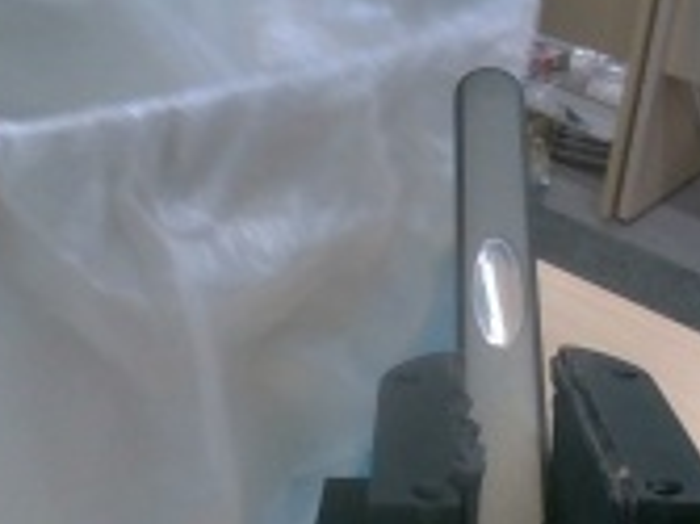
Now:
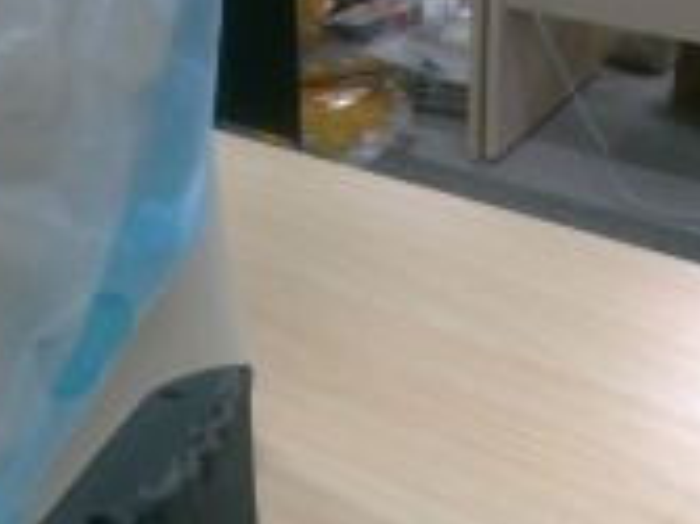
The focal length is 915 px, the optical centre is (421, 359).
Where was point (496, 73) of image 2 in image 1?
[642, 136]
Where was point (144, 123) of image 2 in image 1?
[442, 288]
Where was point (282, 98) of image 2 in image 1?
hidden
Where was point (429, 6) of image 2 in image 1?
[578, 56]
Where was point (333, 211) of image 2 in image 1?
hidden
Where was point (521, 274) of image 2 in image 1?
out of view
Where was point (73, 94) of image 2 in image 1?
[392, 264]
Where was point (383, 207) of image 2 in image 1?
[563, 307]
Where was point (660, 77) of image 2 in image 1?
out of view
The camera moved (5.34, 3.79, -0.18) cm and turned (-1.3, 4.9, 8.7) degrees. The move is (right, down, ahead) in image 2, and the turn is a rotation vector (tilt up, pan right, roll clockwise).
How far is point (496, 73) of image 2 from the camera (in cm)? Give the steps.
In image 1: (642, 136)
Lens distortion: small
With the camera's turn undone = (642, 136) rotated by (1.3, -4.9, -8.7) degrees = (525, 93)
Shift in x = 525 − 496 = 29 px
Pixels from centre = 525 − 421 = 104 px
Depth = (focal length × move right − pixels from centre × move ahead) ÷ shift = (915 × 5.34 − 104 × (-0.18)) ÷ 29 = (4886.1 − (-18.72)) ÷ 29 = 4904.82 ÷ 29 = 169.1 cm
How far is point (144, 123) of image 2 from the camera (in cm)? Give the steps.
In image 1: (442, 288)
Lens distortion: small
With the camera's turn undone = (442, 288) rotated by (1.3, -4.9, -8.7) degrees = (351, 271)
Shift in x = 351 − 144 = 207 px
Pixels from centre = 351 − 421 = -70 px
Depth = (focal length × move right − pixels from centre × move ahead) ÷ shift = (915 × 5.34 − (-70) × (-0.18)) ÷ 207 = (4886.1 − 12.6) ÷ 207 = 4873.5 ÷ 207 = 23.5 cm
